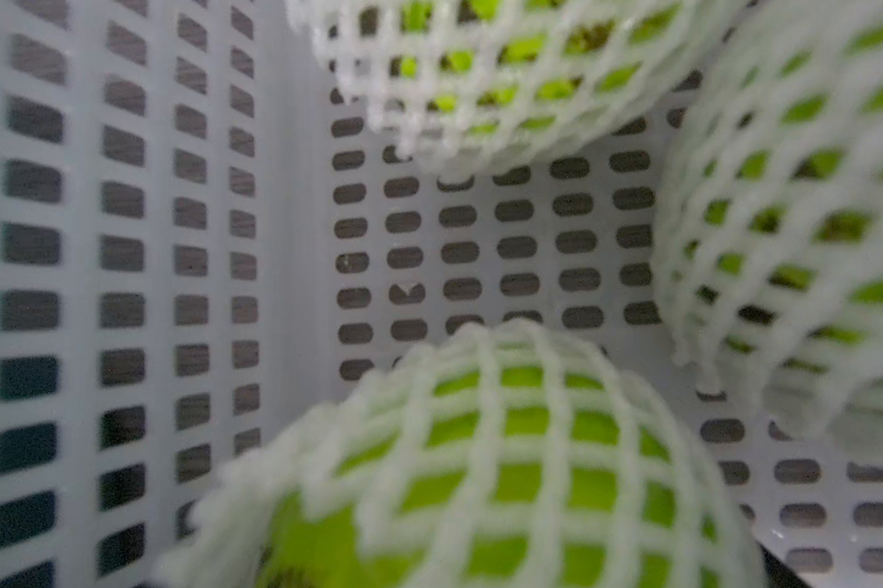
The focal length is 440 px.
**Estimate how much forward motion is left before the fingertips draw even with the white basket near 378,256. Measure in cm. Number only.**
4.7

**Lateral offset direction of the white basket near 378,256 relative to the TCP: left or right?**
left

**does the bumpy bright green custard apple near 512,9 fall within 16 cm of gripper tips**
Yes

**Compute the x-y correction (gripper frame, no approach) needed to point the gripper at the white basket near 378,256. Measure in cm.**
2.9 to the left, then 3.8 up

